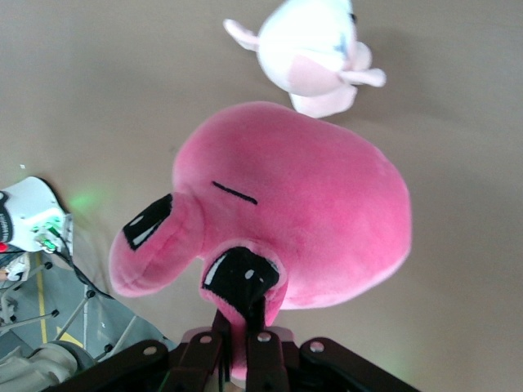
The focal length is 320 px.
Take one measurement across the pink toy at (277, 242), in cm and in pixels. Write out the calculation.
True size ≈ 12.4 cm
Endpoints: (174, 166), (352, 297)
Size in the image = √((352 − 174)² + (297 − 166)²) = 221 px
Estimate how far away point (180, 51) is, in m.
0.545
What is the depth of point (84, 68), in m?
0.652
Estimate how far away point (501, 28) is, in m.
0.363
